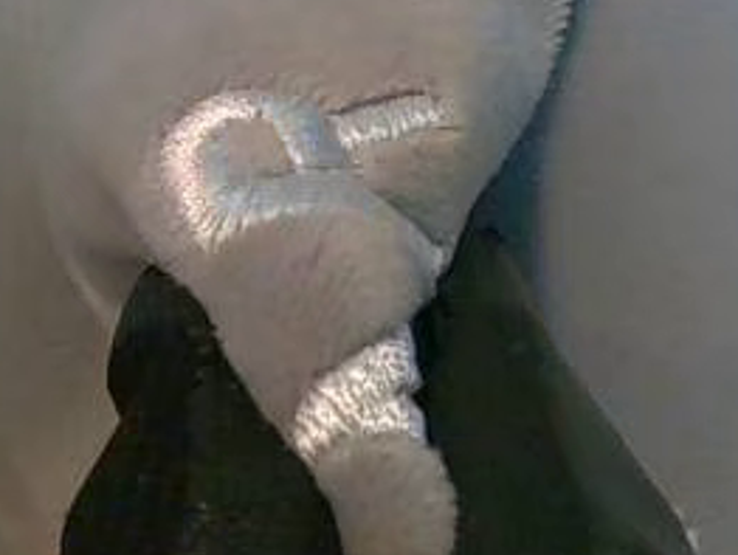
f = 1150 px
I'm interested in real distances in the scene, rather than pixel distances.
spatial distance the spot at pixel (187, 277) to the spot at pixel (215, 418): 0.9 cm
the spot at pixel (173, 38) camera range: 8.2 cm
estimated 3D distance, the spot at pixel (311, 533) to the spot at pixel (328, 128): 2.5 cm
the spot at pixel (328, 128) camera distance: 7.3 cm
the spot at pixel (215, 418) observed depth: 6.8 cm
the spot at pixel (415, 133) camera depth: 7.5 cm
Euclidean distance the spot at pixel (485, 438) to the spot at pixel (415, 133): 2.0 cm
